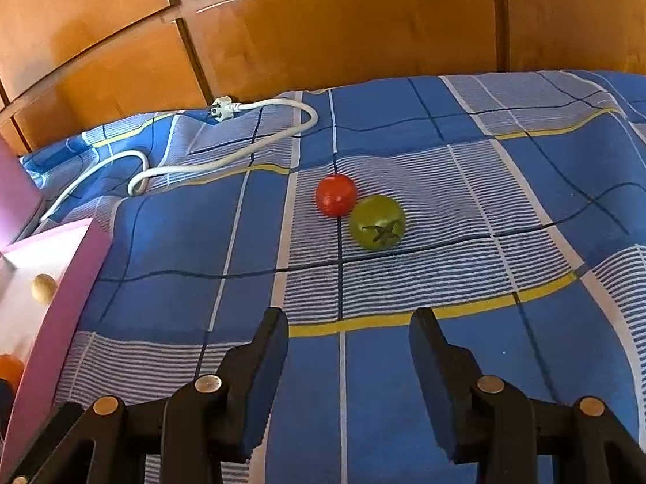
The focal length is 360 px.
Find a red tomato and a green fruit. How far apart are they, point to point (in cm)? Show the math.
Red tomato: at (334, 195), depth ≈ 23.5 cm
Green fruit: at (376, 218), depth ≈ 19.9 cm
Gap across the image ≈ 2.9 cm
Depth gap = 23.5 − 19.9 = 3.6 cm
Total distance = √(gap across the image² + depth gap²) = √(2.9² + 3.6²) = 4.6 cm
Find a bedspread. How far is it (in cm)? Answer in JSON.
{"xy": [603, 236], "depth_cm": 16.9}
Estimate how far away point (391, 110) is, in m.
0.338
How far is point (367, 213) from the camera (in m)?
0.203
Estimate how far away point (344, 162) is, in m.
0.283
